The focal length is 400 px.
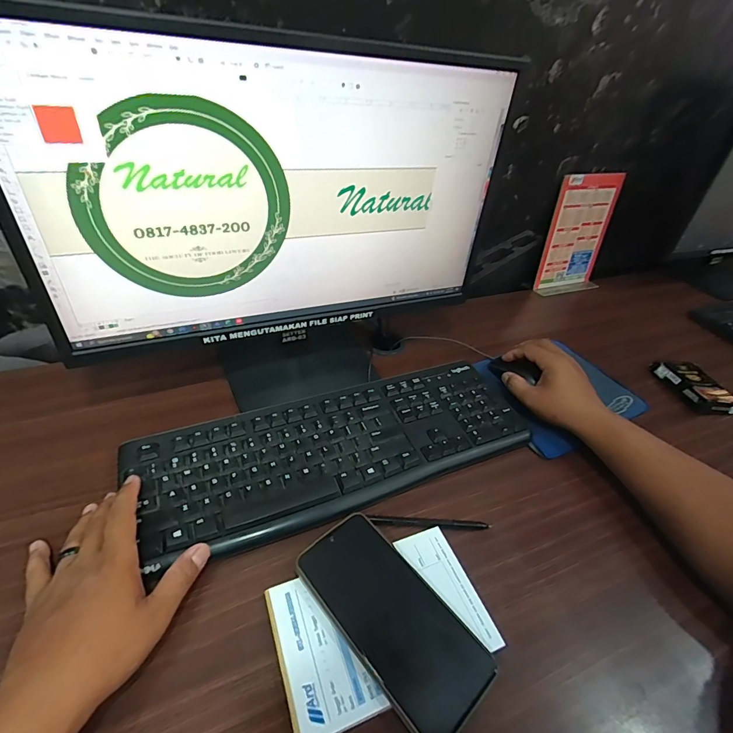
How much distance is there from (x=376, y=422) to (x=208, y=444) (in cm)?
18.4

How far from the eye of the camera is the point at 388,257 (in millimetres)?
506

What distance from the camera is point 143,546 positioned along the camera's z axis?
0.343m

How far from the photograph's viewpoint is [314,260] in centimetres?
47.2

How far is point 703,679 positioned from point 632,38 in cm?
79.2

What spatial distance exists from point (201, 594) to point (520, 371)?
1.466ft

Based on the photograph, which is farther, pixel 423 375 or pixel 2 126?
pixel 423 375

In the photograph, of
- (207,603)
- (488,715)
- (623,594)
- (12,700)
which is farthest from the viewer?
(623,594)

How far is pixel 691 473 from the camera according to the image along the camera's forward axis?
0.398 m

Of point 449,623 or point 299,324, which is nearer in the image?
point 449,623

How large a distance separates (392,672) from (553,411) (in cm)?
32.8

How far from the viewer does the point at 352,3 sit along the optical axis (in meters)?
0.437

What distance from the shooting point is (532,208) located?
731 millimetres

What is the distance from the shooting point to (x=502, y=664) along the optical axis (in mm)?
315

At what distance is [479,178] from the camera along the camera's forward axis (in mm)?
485

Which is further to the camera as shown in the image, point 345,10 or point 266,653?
point 345,10

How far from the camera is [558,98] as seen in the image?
0.602 metres

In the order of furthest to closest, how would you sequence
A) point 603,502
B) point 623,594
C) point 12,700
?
point 603,502 > point 623,594 > point 12,700

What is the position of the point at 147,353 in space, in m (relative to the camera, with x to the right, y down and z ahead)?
(-0.273, -0.016, 0.502)

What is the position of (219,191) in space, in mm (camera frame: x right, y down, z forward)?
(-138, -164, 378)

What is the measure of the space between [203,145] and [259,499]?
0.324 m

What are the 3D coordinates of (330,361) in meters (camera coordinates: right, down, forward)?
(-0.051, -0.007, 0.568)

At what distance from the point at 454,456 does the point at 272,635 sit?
24.4 cm
